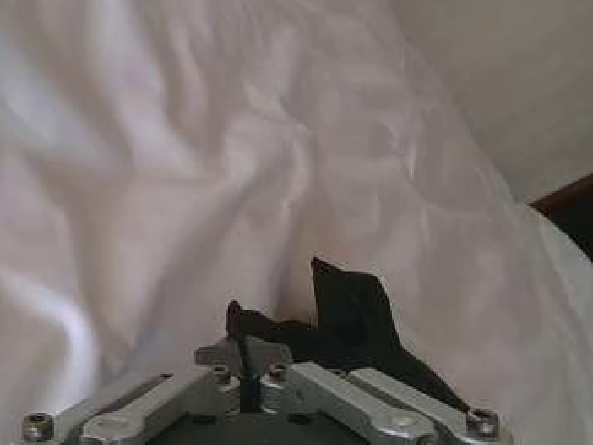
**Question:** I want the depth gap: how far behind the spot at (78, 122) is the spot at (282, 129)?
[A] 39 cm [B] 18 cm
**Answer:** B

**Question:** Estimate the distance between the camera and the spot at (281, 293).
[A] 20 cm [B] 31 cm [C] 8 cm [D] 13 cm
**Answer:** B

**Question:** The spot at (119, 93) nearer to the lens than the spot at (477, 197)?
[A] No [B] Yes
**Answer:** B

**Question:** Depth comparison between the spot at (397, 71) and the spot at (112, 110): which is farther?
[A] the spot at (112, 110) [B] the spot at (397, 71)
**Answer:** B

